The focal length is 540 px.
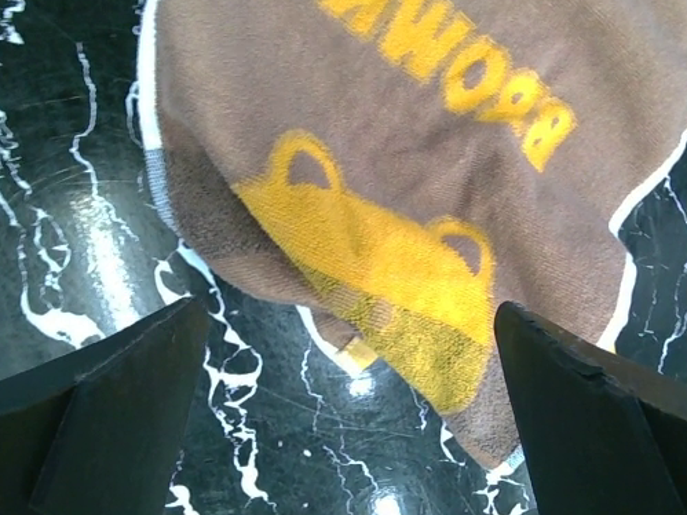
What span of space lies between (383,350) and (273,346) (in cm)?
5.6

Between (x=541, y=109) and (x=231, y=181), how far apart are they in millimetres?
154

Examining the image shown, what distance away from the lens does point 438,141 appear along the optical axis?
0.245m

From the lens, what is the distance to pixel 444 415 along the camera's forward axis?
0.875 ft

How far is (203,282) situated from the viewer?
0.244 m

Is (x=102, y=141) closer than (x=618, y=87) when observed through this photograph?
Yes

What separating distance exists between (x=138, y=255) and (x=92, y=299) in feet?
0.089

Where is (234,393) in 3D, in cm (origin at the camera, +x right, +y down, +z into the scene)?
(-5.2, 6.5, 25.8)

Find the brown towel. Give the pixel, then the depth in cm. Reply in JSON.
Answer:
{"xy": [369, 148], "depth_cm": 24.1}

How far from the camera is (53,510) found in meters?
0.078

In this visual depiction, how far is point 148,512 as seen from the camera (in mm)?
112

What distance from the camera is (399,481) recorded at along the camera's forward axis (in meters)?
0.290

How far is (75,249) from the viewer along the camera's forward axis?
229 millimetres

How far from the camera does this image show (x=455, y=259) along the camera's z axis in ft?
0.776

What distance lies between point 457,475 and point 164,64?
9.98 inches

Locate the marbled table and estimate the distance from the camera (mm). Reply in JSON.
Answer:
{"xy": [40, 230], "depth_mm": 224}

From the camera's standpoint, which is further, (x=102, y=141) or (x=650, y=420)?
(x=102, y=141)

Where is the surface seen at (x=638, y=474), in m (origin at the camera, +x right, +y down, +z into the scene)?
(0.042, 0.031, 0.075)

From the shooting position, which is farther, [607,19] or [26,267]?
[607,19]
